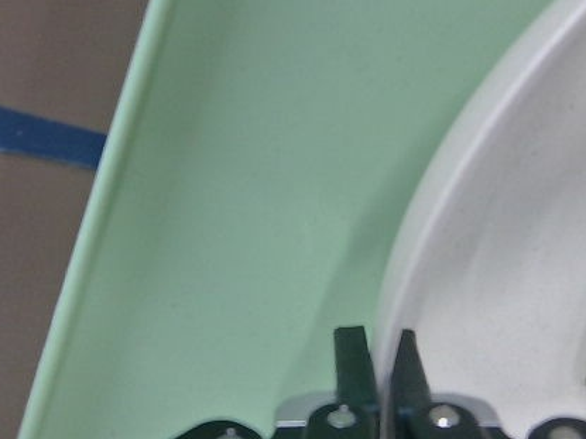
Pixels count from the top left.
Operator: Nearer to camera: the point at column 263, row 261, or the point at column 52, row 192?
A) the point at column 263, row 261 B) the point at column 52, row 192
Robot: B) the point at column 52, row 192
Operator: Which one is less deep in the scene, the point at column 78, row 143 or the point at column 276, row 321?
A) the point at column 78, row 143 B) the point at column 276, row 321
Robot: A) the point at column 78, row 143
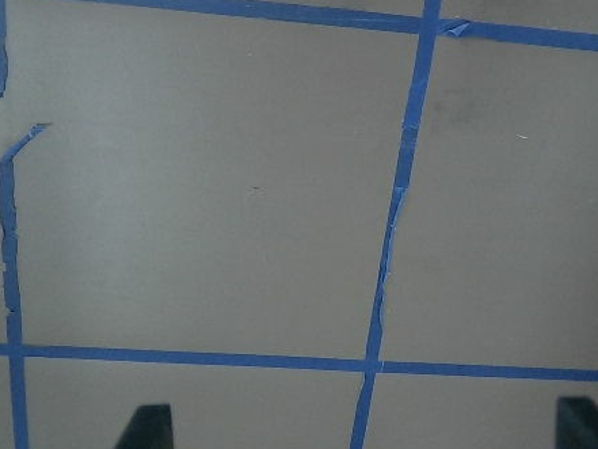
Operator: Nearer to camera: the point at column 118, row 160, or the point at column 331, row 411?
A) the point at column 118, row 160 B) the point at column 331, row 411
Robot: A) the point at column 118, row 160
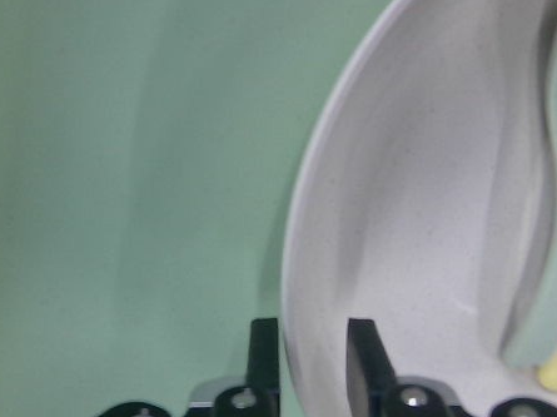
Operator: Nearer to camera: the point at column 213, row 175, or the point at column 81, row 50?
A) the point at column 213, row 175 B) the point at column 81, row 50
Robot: B) the point at column 81, row 50
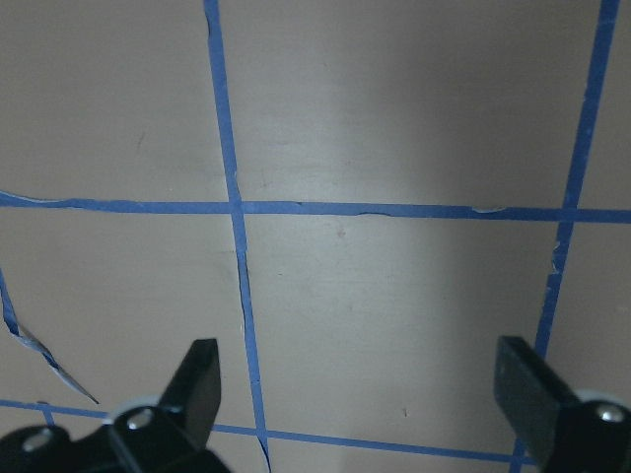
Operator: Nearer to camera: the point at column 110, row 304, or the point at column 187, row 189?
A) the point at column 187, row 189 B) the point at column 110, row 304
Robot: A) the point at column 187, row 189
